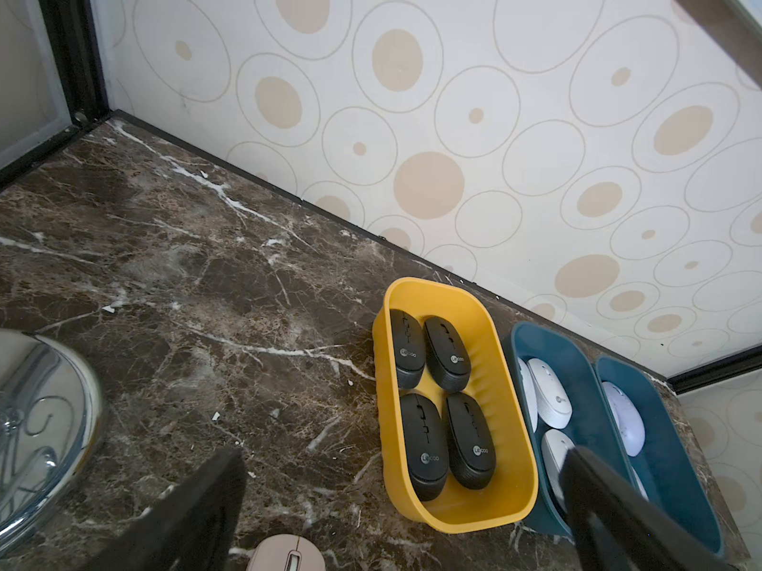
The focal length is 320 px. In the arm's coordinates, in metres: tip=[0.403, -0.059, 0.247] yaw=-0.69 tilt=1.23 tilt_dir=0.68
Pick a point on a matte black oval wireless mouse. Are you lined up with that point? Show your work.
Matte black oval wireless mouse: at (422, 425)
Going straight down, the gripper lands at: (256, 535)
Gap right in the image ~ 0.137 m
Gap up in the image ~ 0.091 m
Image right, in the arm's axes = (cos(yaw), sin(yaw)) = (cos(-0.69), sin(-0.69)) = (0.771, -0.637)
Image up, in the arm's axes = (-sin(yaw), cos(yaw)) = (0.637, 0.771)
Move = gap right * image right + gap up * image up = 0.137 * (0.771, -0.637) + 0.091 * (0.637, 0.771) = (0.164, -0.017) m
Goal = tip + move = (0.403, -0.059) + (0.164, -0.017) = (0.567, -0.076) m
Length of the move = sqrt(0.164**2 + (-0.017)**2) = 0.165 m
Lined up (within 0.02 m)? 0.165 >= 0.02, so no
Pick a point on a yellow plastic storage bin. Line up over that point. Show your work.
Yellow plastic storage bin: at (463, 510)
Going straight down, the gripper lands at: (256, 535)
Gap right in the image ~ 0.192 m
Gap up in the image ~ 0.024 m
Image right, in the arm's axes = (cos(yaw), sin(yaw)) = (cos(-0.69), sin(-0.69)) = (0.771, -0.637)
Image up, in the arm's axes = (-sin(yaw), cos(yaw)) = (0.637, 0.771)
Move = gap right * image right + gap up * image up = 0.192 * (0.771, -0.637) + 0.024 * (0.637, 0.771) = (0.163, -0.104) m
Goal = tip + move = (0.403, -0.059) + (0.163, -0.104) = (0.566, -0.163) m
Length of the move = sqrt(0.163**2 + (-0.104)**2) = 0.193 m
Lined up before moving (within 0.02 m)? 0.193 >= 0.02, so no
